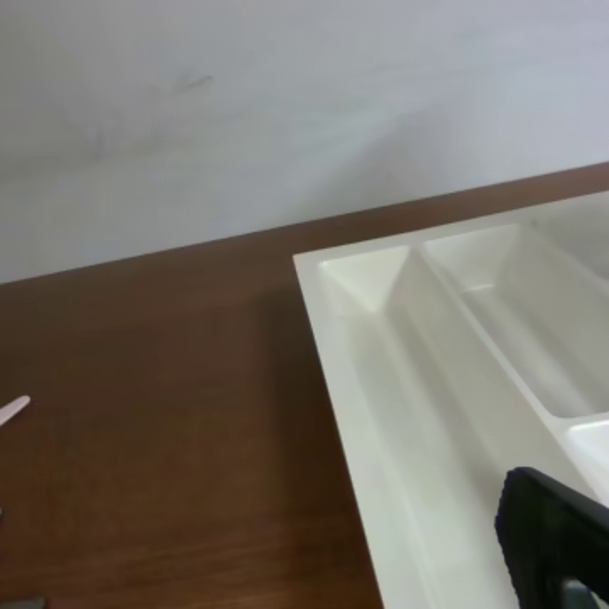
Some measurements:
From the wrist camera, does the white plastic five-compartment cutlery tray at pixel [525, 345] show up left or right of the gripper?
right
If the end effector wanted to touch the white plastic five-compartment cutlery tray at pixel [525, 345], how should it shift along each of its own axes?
Right: 7.4 inches, down: 4.4 inches, forward: 9.7 inches
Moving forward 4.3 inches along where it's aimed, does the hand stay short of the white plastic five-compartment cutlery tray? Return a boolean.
True
